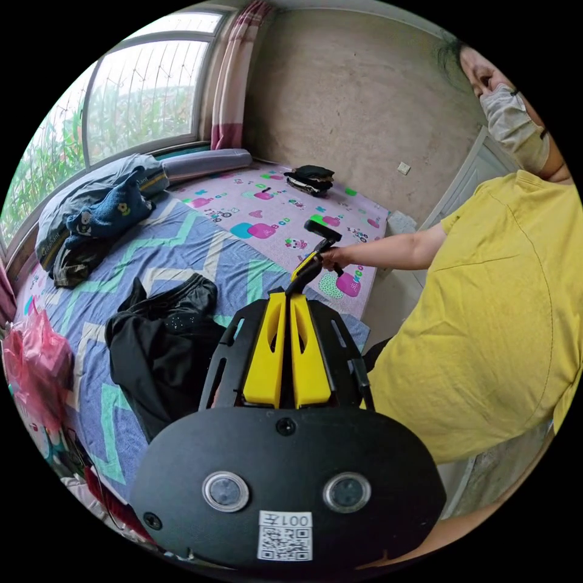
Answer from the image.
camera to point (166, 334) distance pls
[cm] The camera is 36.4cm from point (166, 334).
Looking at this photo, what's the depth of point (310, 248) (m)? Approximately 0.965m.
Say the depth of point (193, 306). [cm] It's roughly 49.3cm from the lens.
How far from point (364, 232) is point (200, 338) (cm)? Close to 135.9cm.
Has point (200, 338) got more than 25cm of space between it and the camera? yes
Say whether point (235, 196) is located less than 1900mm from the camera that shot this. yes
